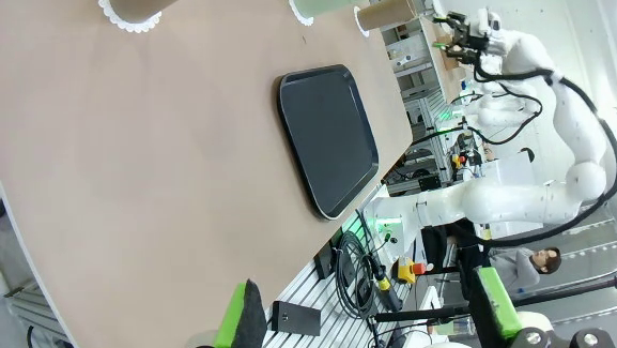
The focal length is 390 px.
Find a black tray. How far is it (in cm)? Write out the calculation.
Pixel: (324, 119)
Edges: (308, 70), (351, 199)
Size in pixels = sqrt((351 - 308)^2 + (199 - 70)^2) = 136 px
True size: about 26.4 cm
Depth = focal length * true size / size in pixels = 390 * 26.4 / 136 = 75.7 cm
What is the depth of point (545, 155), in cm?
479.6
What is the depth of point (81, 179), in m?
0.291
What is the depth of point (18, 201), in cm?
22.9
